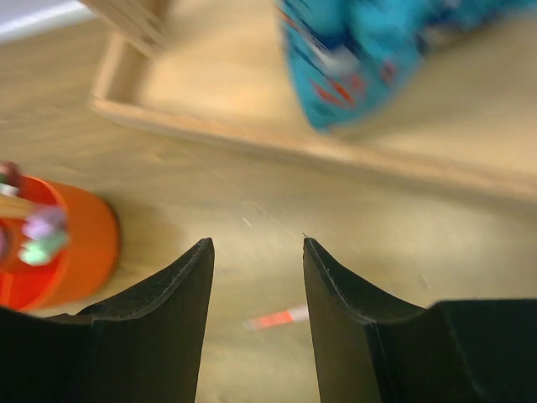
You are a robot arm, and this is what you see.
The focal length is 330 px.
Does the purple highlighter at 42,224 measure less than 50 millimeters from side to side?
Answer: Yes
